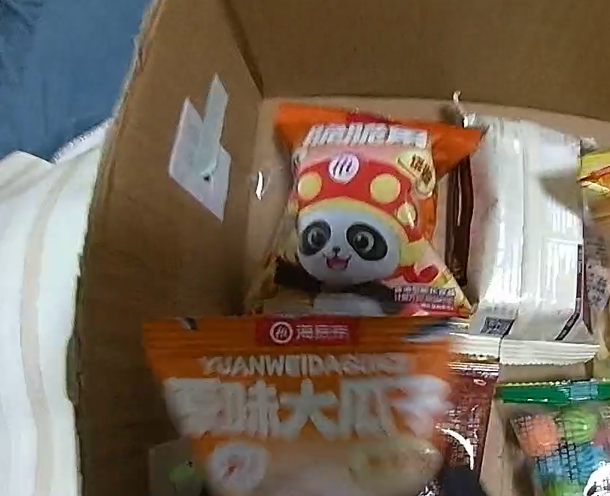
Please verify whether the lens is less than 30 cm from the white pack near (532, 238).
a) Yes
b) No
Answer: a
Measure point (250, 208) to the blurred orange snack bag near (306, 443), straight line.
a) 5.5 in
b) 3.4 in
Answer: a
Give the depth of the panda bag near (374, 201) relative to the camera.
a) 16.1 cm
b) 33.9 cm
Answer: a
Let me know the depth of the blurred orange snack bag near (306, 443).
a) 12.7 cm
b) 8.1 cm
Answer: b
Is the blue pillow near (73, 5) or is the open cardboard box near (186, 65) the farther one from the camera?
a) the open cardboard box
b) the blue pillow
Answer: b
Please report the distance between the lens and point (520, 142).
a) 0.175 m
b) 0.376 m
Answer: a
